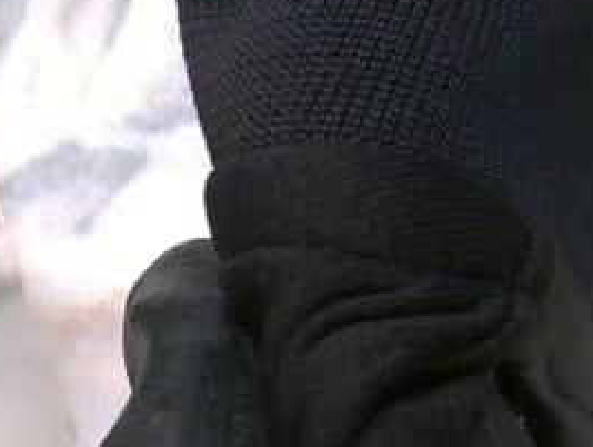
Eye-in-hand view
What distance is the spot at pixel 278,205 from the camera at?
3.0 inches.
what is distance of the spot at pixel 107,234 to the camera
37.1 inches.
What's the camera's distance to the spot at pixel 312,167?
3.0 inches.
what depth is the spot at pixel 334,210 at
2.9 inches.
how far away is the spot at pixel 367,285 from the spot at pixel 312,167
0.5 inches.
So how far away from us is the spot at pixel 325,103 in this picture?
3.2 inches.
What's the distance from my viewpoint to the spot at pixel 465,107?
3.4 inches.
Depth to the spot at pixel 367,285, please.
2.7 inches.
